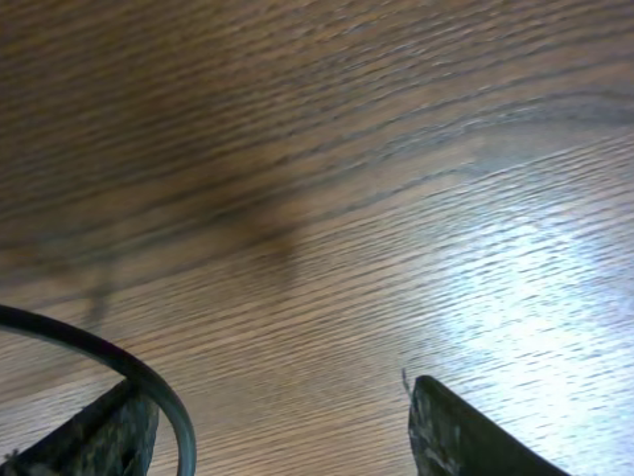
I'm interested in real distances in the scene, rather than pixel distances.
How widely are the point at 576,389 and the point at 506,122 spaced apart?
97 millimetres

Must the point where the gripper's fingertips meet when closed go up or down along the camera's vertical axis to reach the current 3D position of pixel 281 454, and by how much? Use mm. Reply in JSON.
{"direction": "down", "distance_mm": 42}

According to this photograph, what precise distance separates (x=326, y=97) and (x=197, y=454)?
0.414 feet

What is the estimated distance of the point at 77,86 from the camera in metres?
0.106

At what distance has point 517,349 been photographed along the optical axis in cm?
14.5

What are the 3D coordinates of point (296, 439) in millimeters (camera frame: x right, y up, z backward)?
(-7, -70, -149)

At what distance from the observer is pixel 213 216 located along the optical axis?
0.120 meters

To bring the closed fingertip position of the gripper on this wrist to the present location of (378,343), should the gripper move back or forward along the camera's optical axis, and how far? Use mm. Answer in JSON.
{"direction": "forward", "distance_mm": 45}

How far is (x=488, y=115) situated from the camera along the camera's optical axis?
0.119 meters

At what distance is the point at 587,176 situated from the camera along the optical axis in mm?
128

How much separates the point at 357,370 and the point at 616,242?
0.089 meters

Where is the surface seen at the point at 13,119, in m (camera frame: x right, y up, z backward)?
(-0.080, 0.031, -0.107)

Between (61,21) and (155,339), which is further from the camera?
(155,339)

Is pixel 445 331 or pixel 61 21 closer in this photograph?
pixel 61 21

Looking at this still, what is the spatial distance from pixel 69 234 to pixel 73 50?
0.049 m

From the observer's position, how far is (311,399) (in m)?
0.144

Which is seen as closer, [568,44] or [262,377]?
[568,44]

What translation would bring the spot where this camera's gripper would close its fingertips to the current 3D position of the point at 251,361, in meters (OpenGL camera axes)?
(-0.015, -0.005, -0.043)

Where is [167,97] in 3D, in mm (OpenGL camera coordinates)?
(-39, 37, -109)

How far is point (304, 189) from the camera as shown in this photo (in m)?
0.121

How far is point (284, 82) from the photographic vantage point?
111mm

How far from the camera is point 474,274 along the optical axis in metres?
0.135

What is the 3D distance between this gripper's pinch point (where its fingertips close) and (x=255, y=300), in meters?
0.041

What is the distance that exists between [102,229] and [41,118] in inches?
1.30

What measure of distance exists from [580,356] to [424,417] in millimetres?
90
